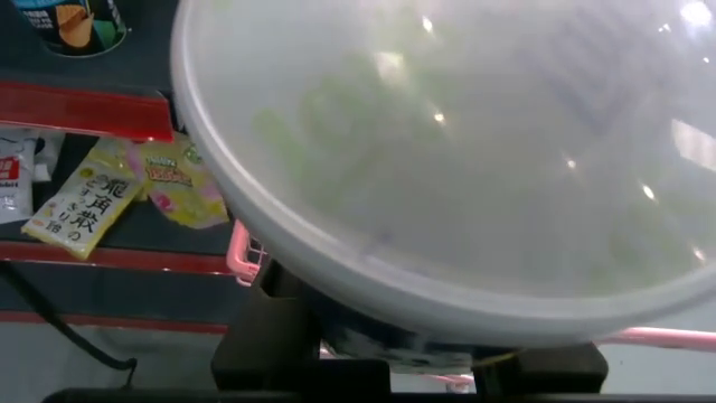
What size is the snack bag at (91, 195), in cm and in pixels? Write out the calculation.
True size ≈ 15.9 cm
Endpoints: (54, 243), (112, 169)
Size in pixels = √((112 − 54)² + (243 − 169)²) = 94 px
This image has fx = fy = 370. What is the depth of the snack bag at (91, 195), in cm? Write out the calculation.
Depth = focal length × true size / size in pixels = 370 × 15.9 / 94 = 62.6 cm
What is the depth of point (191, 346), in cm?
103.7
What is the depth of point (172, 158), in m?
0.567
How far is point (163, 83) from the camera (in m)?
0.316
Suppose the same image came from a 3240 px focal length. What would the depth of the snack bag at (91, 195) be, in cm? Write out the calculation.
Depth = focal length × true size / size in pixels = 3240 × 15.9 / 94 = 548.0 cm
